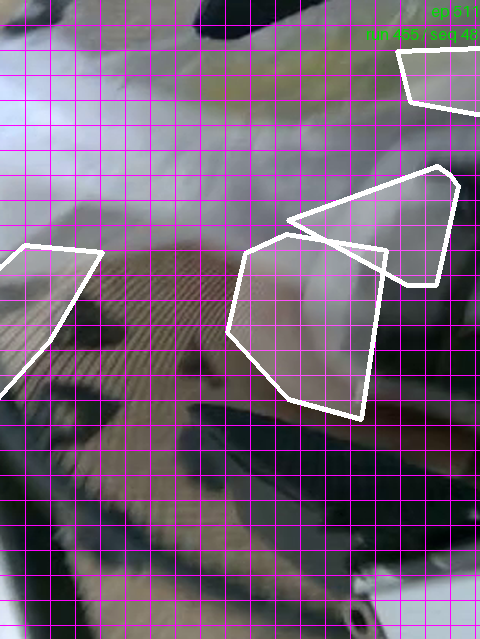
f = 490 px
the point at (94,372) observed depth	46.1 cm
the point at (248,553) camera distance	40.3 cm
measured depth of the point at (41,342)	48.2 cm
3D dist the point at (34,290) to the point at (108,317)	7.3 cm
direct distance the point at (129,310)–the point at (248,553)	21.0 cm
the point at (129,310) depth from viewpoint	45.4 cm
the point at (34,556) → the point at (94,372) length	15.3 cm
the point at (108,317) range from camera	46.0 cm
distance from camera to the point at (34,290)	48.7 cm
